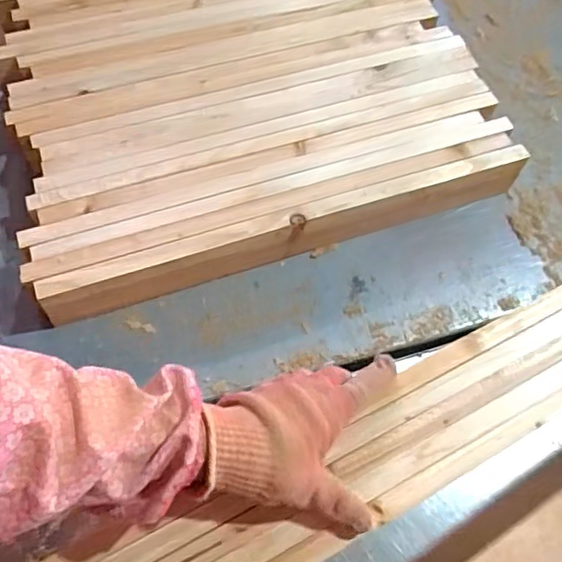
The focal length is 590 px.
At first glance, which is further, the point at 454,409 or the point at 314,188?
the point at 314,188

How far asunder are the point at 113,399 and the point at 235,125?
34.7cm

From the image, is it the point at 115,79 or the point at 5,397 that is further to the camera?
the point at 115,79

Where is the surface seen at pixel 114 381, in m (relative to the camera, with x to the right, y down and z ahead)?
(-0.105, 0.064, 0.370)

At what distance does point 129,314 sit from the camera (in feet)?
1.832

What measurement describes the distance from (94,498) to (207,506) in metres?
0.110

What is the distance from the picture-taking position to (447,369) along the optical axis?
48.4 centimetres

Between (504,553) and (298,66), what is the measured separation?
516 mm

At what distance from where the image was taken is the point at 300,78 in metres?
0.646

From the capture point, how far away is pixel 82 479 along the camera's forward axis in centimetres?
31.9

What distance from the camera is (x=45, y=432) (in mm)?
306

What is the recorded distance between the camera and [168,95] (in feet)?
2.031

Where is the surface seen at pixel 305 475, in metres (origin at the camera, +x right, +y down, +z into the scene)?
(0.017, 0.134, 0.403)

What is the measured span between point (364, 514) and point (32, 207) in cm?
39.4

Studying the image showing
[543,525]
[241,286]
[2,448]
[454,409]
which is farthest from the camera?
[241,286]

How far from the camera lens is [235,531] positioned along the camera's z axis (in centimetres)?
41.9

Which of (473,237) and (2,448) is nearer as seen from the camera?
(2,448)

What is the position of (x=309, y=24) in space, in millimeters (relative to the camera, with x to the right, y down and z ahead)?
(33, -303, 691)

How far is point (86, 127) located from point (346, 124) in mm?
267

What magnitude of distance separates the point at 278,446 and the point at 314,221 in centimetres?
23.7

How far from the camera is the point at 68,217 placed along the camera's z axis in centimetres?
54.0

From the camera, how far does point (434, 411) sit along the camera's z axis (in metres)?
0.467

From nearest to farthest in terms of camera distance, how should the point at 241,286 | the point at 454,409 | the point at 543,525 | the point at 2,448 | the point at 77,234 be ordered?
the point at 2,448 → the point at 543,525 → the point at 454,409 → the point at 77,234 → the point at 241,286
